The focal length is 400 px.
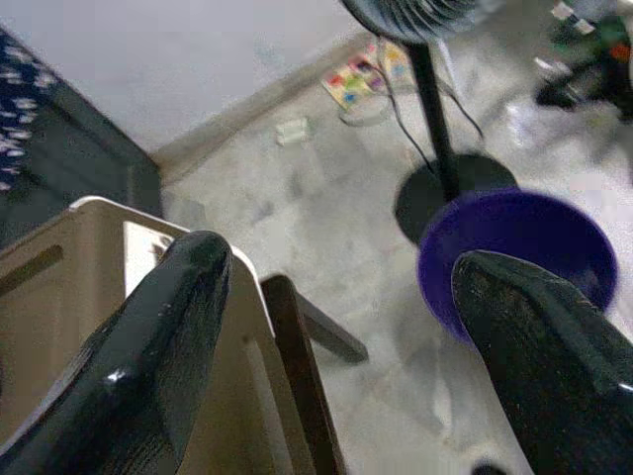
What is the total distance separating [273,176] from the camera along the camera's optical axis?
1274mm

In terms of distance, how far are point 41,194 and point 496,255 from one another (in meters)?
1.075

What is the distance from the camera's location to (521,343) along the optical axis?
0.075 meters

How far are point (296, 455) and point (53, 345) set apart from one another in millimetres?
217

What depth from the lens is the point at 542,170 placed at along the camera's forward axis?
0.955m

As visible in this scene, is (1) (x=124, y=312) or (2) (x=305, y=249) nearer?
(1) (x=124, y=312)

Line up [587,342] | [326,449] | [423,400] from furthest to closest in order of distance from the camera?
[423,400], [326,449], [587,342]

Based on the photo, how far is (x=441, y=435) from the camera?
0.797 metres

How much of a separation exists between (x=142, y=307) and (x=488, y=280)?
6.9 cm

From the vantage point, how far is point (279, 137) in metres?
1.341

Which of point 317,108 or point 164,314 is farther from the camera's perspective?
point 317,108

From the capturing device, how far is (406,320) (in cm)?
92.2

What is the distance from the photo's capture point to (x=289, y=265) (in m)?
1.099

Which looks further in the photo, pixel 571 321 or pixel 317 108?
pixel 317 108

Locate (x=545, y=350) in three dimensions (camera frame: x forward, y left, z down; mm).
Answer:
(68, -39, 19)

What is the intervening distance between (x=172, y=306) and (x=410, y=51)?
2.289ft

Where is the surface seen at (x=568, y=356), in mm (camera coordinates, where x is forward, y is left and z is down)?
(63, -39, 19)

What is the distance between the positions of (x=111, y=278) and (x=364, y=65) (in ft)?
4.069

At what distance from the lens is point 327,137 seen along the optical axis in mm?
1265

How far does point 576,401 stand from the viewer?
0.062 meters

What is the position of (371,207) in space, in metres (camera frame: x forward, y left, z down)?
(1.088, -0.142, -0.085)

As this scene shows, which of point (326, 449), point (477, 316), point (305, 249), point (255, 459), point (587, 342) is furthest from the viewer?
point (305, 249)

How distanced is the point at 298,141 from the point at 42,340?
1.080 metres
